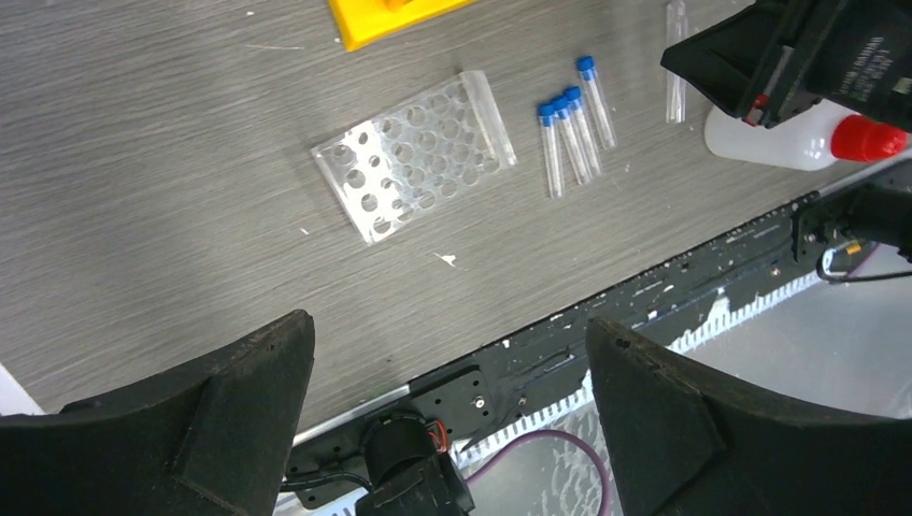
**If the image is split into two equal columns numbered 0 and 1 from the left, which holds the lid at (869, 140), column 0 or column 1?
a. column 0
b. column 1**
b

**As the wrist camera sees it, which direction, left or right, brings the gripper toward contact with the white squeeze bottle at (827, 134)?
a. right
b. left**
a

